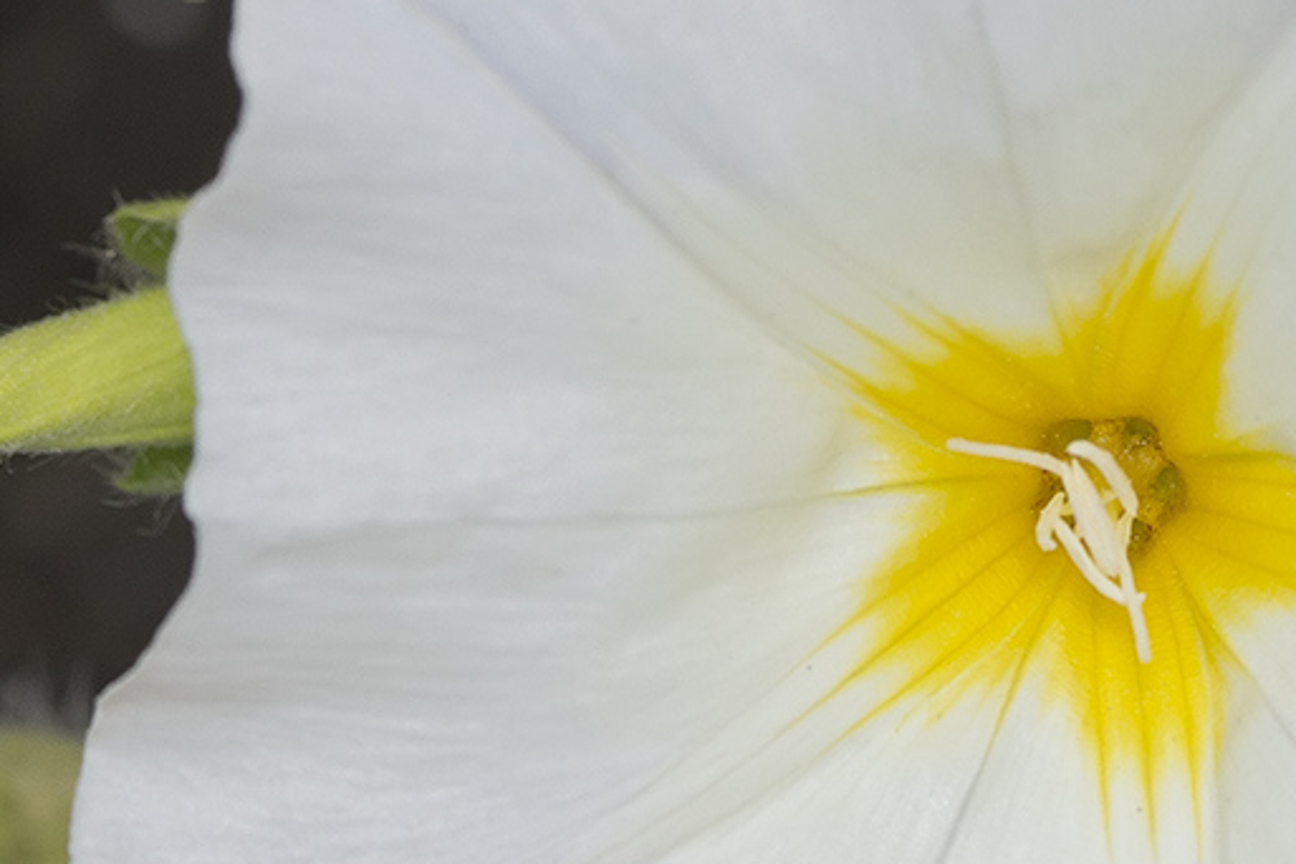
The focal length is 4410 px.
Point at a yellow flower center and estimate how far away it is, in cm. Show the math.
Location: (1090, 519)
Edges: (943, 322), (1216, 736)
Apparent size = √((1216 - 943)² + (736 - 322)²) = 496 px
Actual size ≈ 1.0 cm
Depth = focal length · actual size / apparent size = 4410 · 1.0 / 496 = 8.9 cm
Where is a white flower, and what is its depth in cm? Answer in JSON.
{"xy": [923, 766], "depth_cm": 9.2}
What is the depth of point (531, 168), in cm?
8.4
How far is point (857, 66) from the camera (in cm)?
8.5
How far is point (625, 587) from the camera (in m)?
0.09
